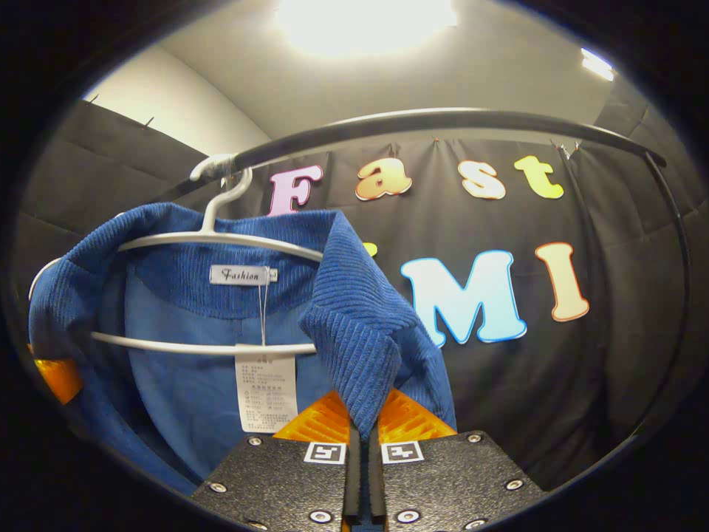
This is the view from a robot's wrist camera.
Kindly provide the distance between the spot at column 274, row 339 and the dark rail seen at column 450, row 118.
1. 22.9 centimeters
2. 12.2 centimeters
1
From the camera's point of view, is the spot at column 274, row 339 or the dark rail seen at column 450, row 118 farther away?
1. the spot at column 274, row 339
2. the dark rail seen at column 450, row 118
1
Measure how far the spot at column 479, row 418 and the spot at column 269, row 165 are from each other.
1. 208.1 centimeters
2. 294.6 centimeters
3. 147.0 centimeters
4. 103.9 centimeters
3
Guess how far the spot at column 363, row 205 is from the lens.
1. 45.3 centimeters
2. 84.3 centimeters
2
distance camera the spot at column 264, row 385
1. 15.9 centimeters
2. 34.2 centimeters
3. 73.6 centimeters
1
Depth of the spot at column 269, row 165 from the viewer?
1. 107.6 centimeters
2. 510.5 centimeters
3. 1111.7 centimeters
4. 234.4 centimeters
1
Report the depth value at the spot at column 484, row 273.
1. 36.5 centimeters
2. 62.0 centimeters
2
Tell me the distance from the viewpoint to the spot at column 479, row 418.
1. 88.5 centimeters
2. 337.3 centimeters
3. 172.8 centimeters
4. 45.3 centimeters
4
